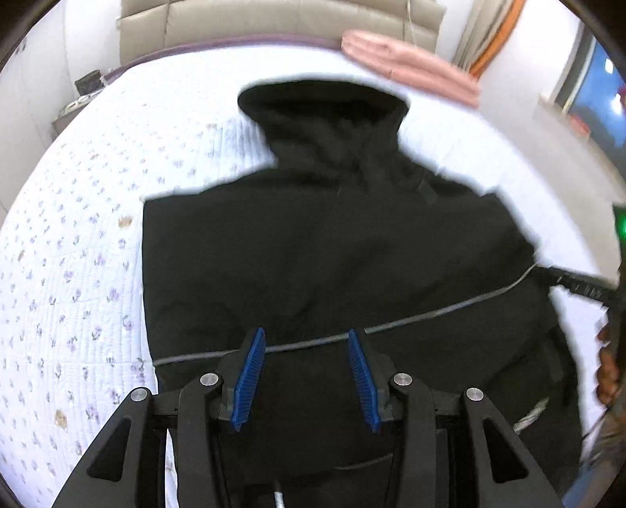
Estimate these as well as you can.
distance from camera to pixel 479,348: 6.6 inches
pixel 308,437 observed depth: 5.0 inches
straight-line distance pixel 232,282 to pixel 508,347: 10.1 inches
